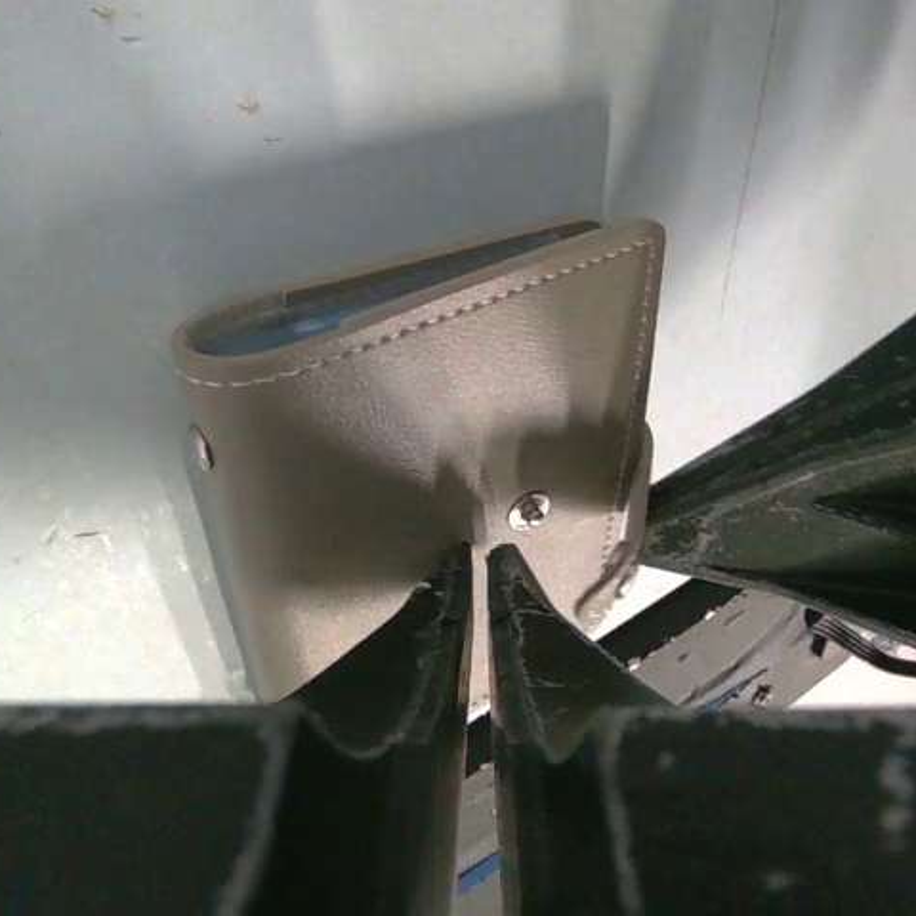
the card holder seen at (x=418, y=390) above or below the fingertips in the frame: above
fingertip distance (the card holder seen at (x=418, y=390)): 4.3 cm
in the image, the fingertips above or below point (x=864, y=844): above
